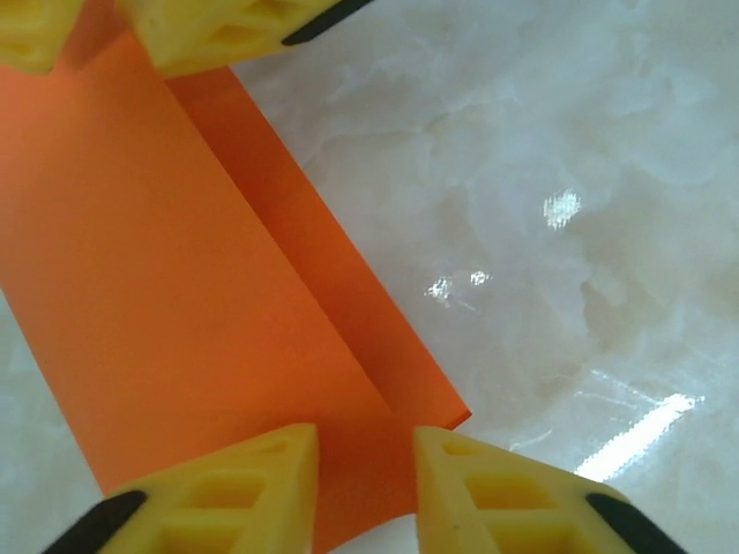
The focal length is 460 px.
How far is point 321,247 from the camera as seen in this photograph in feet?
0.43

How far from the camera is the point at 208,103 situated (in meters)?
0.14

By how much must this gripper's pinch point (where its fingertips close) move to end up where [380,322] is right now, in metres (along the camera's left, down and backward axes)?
(-0.004, -0.023, -0.034)

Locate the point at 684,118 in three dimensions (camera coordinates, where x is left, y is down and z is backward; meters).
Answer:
(-0.093, -0.047, -0.130)

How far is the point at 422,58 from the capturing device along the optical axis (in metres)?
0.14

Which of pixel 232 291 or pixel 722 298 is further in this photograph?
pixel 722 298

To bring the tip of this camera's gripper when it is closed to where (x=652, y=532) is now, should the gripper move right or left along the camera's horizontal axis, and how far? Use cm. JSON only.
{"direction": "right", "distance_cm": 3.5}

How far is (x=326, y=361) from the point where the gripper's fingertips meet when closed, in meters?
0.02

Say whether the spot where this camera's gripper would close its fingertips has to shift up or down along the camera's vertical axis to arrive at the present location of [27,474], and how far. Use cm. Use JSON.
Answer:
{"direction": "down", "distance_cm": 2.2}

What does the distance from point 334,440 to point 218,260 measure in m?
0.04

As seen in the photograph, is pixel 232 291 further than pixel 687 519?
No

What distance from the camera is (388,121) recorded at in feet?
0.44

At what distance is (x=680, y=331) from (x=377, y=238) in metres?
0.09

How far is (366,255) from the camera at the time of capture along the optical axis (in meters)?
0.13

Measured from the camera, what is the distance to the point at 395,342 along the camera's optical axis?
12.7 cm

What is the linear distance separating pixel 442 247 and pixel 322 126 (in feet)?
0.17

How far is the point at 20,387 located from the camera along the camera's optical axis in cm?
13.3

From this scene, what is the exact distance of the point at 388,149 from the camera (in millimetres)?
134

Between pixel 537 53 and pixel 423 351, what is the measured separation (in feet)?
0.31

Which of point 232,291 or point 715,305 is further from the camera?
point 715,305

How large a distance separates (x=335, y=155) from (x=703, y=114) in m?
0.11

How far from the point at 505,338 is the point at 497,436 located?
0.03 metres

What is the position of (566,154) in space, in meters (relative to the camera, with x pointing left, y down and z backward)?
(-0.059, -0.037, -0.131)

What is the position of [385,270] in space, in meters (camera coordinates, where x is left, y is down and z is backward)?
(-0.007, -0.003, -0.130)

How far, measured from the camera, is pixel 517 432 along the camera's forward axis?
0.12m
